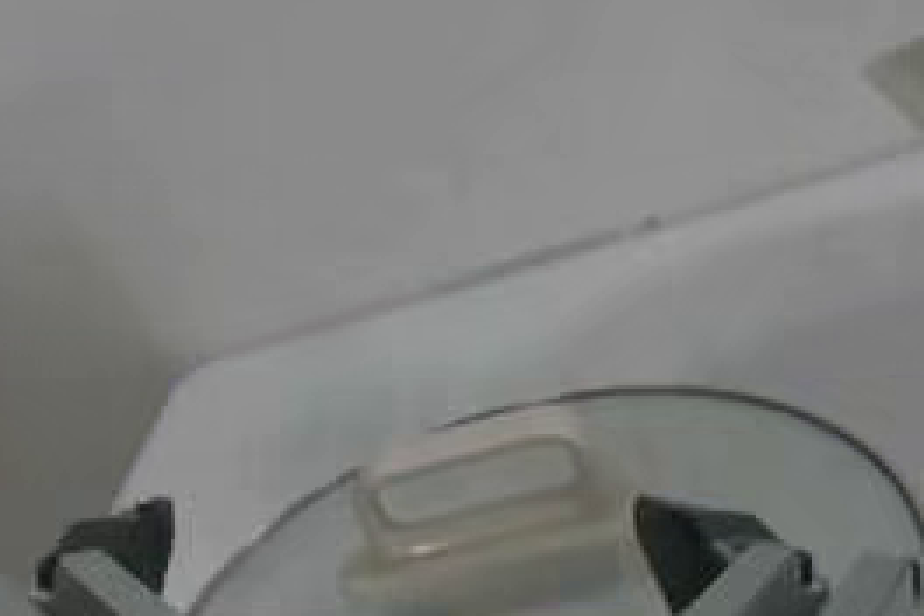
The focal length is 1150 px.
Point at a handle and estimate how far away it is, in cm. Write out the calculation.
Location: (572, 498)
Endpoints: (472, 424), (497, 540)
Size in the image = √((497 - 472)² + (540 - 424)²) = 119 px
Physical size ≈ 4.3 cm
Distance from the camera = focal length · physical size / size in the image = 1150 · 4.3 / 119 = 41.6 cm
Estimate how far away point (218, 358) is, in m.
0.782
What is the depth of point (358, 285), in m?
0.756
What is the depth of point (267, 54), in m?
0.719
